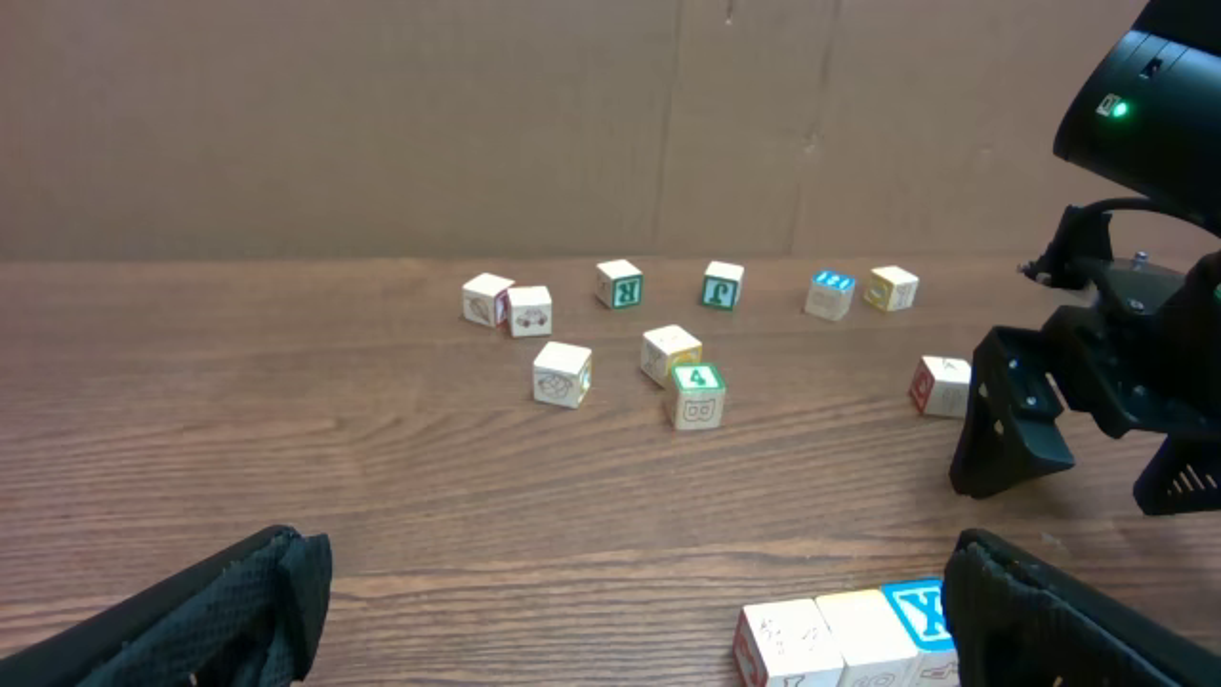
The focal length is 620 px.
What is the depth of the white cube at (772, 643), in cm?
23.6
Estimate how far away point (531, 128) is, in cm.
57.0
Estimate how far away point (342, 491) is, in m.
0.330
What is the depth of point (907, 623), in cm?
24.5
